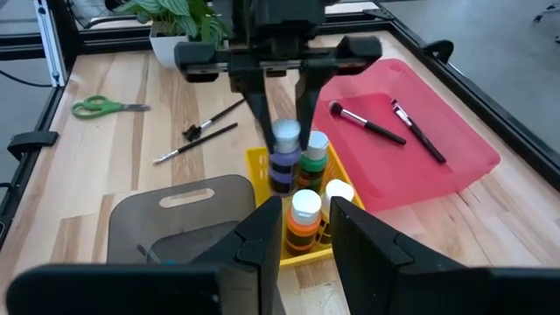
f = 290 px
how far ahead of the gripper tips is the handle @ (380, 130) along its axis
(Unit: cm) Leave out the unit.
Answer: 35.5
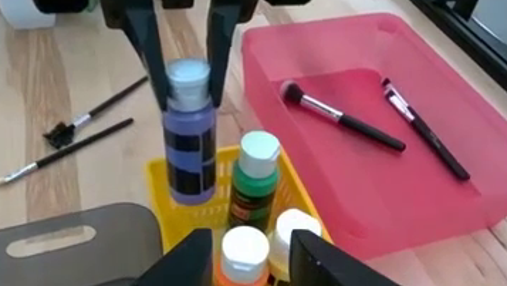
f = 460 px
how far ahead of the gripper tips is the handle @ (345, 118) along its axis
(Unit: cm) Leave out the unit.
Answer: 36.6
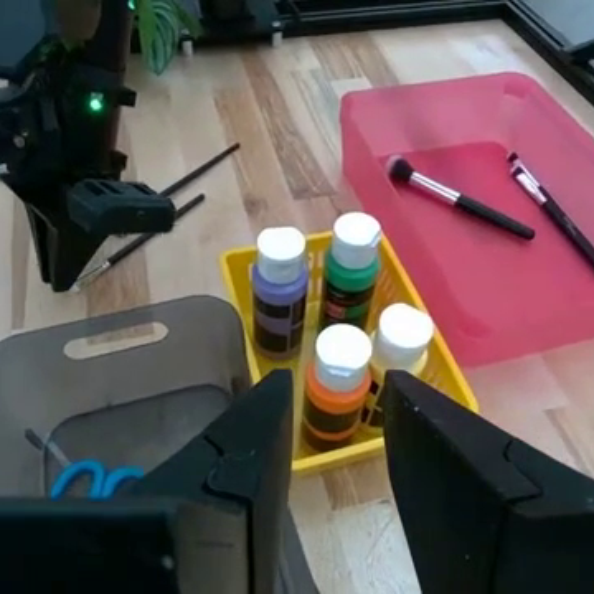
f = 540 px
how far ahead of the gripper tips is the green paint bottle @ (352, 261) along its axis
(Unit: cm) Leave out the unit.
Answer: 20.5
